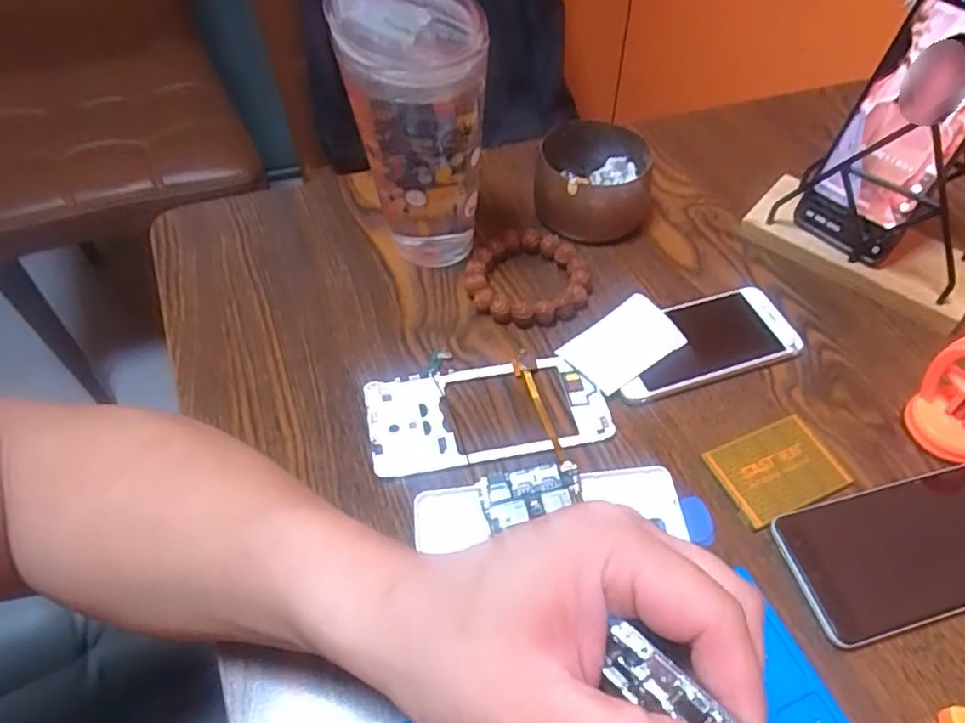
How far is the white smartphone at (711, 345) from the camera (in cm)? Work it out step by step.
Edge pixels: (619, 391), (800, 337)
Real size parallel to the image plane ≈ 12.7 cm
Apparent size = √((800 − 619)² + (391 − 337)²) = 189 px
Focal length ≈ 650 px
Depth = focal length × real size ÷ apparent size = 650 × 12.7 ÷ 189 = 43.7 cm
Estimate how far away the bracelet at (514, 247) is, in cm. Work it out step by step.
Edge pixels: (464, 279), (592, 280)
Real size parallel to the image plane ≈ 9.0 cm
Apparent size = √((592 − 464)² + (280 − 279)²) = 128 px
Depth = focal length × real size ÷ apparent size = 650 × 9.0 ÷ 128 = 45.7 cm
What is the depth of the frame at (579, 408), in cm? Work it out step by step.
Edge pixels: (366, 433), (604, 397)
Real size parallel to the image plane ≈ 14.6 cm
Apparent size = √((604 − 366)² + (433 − 397)²) = 241 px
Depth = focal length × real size ÷ apparent size = 650 × 14.6 ÷ 241 = 39.4 cm
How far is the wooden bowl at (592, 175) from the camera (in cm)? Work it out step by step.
Edge pixels: (590, 120), (590, 244)
Real size parallel to the image plane ≈ 9.5 cm
Apparent size = 244 − 120 = 124 px
Depth = focal length × real size ÷ apparent size = 650 × 9.5 ÷ 124 = 49.8 cm
